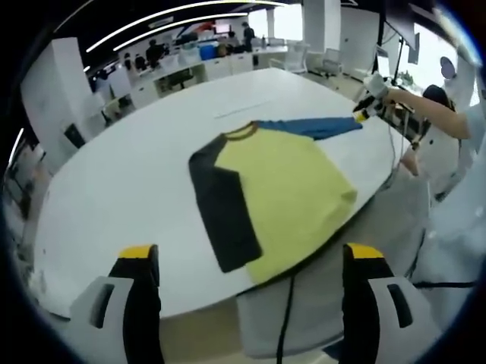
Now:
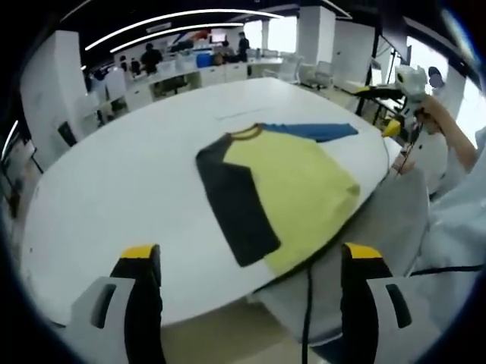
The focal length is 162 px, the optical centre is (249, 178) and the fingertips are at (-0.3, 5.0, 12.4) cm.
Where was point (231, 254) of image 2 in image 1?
[215, 260]
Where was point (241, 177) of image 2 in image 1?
[229, 183]
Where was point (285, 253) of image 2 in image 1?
[266, 262]
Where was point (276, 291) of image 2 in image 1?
[254, 299]
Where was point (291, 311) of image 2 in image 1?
[259, 324]
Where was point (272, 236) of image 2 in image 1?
[255, 245]
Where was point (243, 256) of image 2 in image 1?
[225, 263]
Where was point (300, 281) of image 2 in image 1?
[280, 291]
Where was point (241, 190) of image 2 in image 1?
[229, 196]
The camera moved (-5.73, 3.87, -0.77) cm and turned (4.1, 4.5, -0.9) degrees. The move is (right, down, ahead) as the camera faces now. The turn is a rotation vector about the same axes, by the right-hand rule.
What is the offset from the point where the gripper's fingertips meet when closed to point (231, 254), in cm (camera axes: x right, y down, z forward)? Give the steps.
In image 1: (215, 260)
Lens distortion: too large to triangulate
Depth by eye ≈ 26.9 cm
Right of the camera ≈ -3.2 cm
Down from the camera ≈ 13.8 cm
Offset = (right, down, depth) − fingertips = (-3.2, 13.8, 26.9) − (-0.3, 5.0, 12.4) = (-2.9, 8.8, 14.5) cm
Between the fingers? no
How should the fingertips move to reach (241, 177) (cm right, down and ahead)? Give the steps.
In image 1: (229, 183)
Lens distortion: small
With the camera's turn undone = (229, 183) rotated by (-4.1, -4.5, 0.9) degrees = (216, 194)
Disparity in x = 216 − 241 = -25 px
Pixels from centre = 216 − 249 = -33 px
Depth = (focal length × move right − pixels from centre × move ahead) ÷ disparity = (162 × (-5.73) − (-33) × (-0.77)) ÷ (-25) = (-928.26 − 25.41) ÷ (-25) = -953.67 ÷ (-25) = 38.1 cm
Right of the camera ≈ -1.8 cm
Down from the camera ≈ -0.1 cm
Offset = (right, down, depth) − fingertips = (-1.8, -0.1, 38.1) − (-0.3, 5.0, 12.4) = (-1.5, -5.1, 25.7) cm
Between the fingers? no
